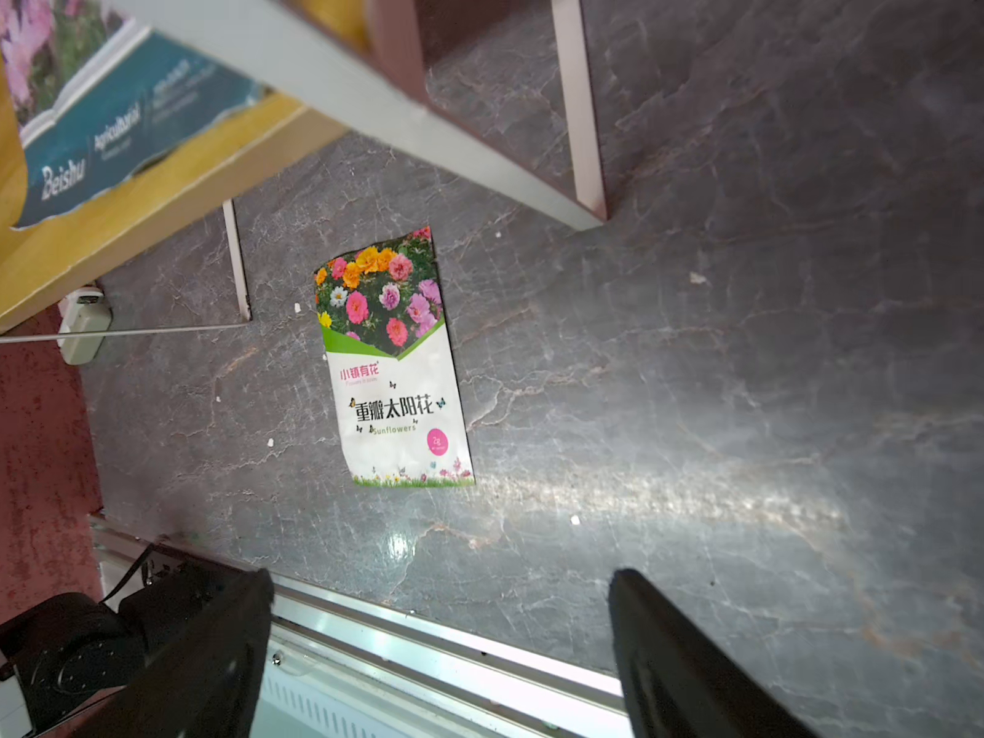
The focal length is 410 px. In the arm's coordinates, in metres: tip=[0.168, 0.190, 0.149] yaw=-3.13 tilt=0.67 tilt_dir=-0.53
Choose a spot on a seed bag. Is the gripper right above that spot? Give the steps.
Seed bag: at (380, 309)
Going straight down, the gripper lands at: (591, 435)
Offset right in the picture ≈ -0.133 m
Offset up in the picture ≈ 0.059 m
Picture right, in the arm's axes = (cos(yaw), sin(yaw)) = (cos(-3.13), sin(-3.13)) = (-1.000, -0.012)
Picture up, in the arm's axes = (-sin(yaw), cos(yaw)) = (0.012, -1.000)
Move = offset right × picture right + offset up × picture up = -0.133 × (-1.000, -0.012) + 0.059 × (0.012, -1.000) = (0.134, -0.057) m
New position = tip + move = (0.168, 0.190) + (0.134, -0.057) = (0.302, 0.133) m
Distance to move = √(0.134² + (-0.057)²) = 0.146 m
Lined up (within 0.02 m)? 0.146 ≥ 0.02, so no
